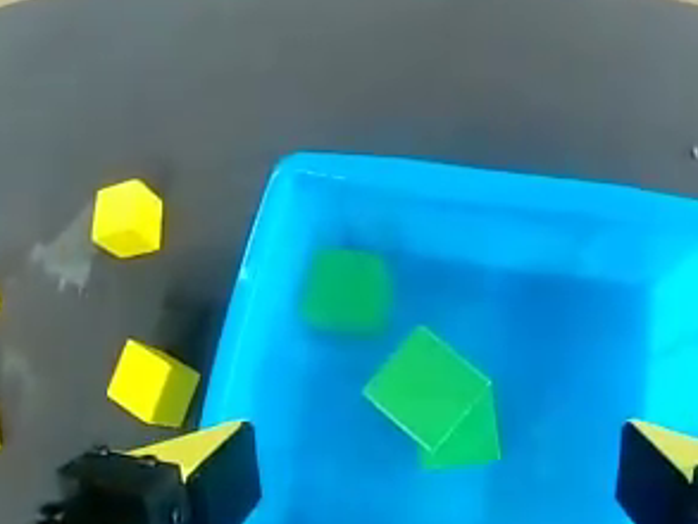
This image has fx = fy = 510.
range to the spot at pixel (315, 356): 22.1 centimetres
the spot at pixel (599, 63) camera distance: 24.7 centimetres
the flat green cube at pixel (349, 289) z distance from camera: 21.2 centimetres
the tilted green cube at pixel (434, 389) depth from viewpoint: 14.8 centimetres
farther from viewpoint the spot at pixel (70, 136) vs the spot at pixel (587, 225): the spot at pixel (70, 136)
